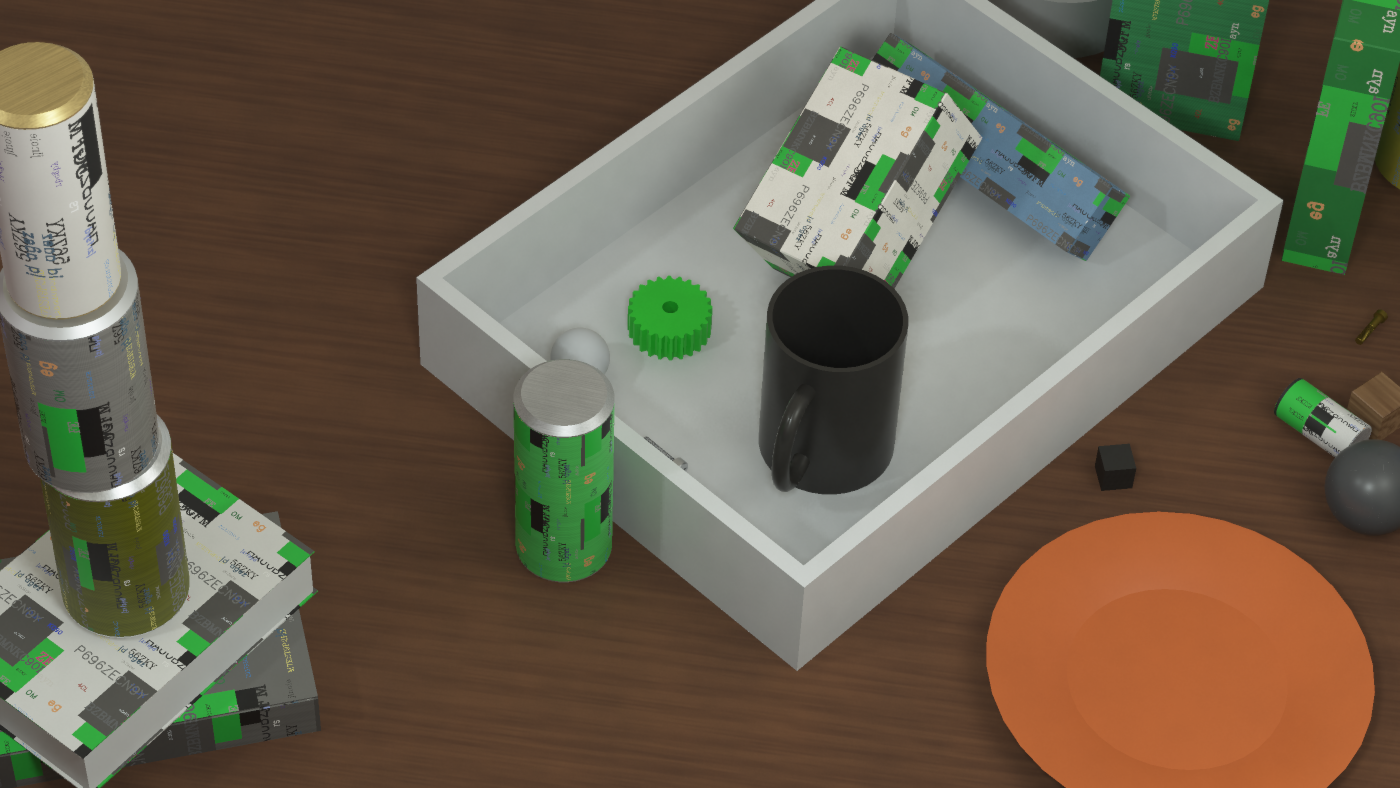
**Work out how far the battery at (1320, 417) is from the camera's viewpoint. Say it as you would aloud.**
six feet

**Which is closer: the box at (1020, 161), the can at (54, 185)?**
the can

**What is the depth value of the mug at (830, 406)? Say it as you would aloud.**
six feet

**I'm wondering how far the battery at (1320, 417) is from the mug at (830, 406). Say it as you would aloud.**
one foot

